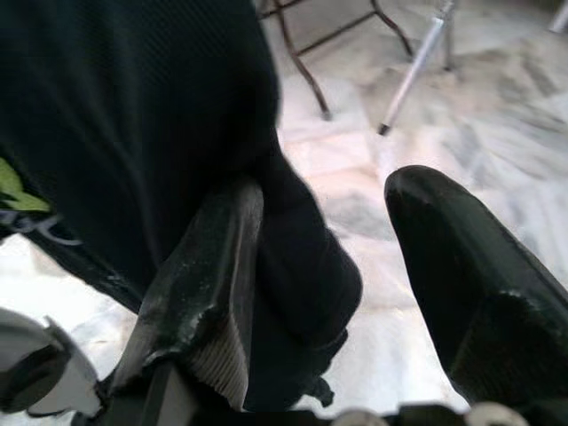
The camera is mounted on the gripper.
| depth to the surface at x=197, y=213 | 7.2 centimeters |
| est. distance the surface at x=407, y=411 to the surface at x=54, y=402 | 61.7 centimeters |
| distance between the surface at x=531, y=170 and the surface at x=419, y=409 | 117.7 centimeters |
